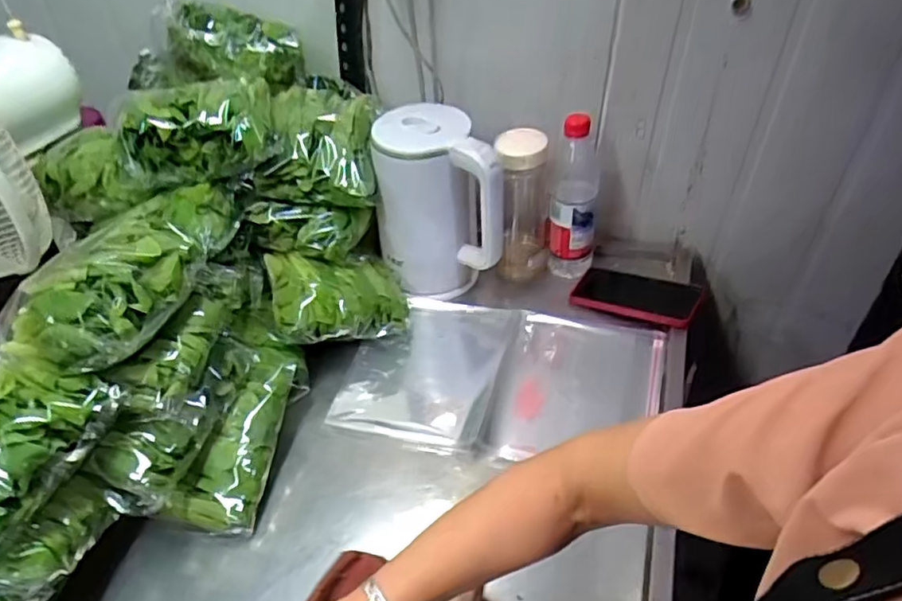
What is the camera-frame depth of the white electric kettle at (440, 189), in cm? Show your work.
Edges: (430, 102), (448, 299)
Actual size parallel to the image plane ≈ 27.3 cm
Size in pixels = √((448 − 430)² + (299 − 102)²) = 198 px
Focal length ≈ 620 px
Distance = focal length × actual size / size in pixels = 620 × 27.3 / 198 = 85.5 cm
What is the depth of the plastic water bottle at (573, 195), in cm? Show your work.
Edges: (580, 111), (568, 279)
Actual size parallel to the image plane ≈ 22.6 cm
Size in pixels = √((580 − 568)² + (279 − 111)²) = 168 px
Distance = focal length × actual size / size in pixels = 620 × 22.6 / 168 = 83.4 cm
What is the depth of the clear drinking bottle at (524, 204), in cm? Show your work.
Edges: (521, 127), (521, 282)
Actual size parallel to the image plane ≈ 21.5 cm
Size in pixels = 282 − 127 = 155 px
Distance = focal length × actual size / size in pixels = 620 × 21.5 / 155 = 86.0 cm
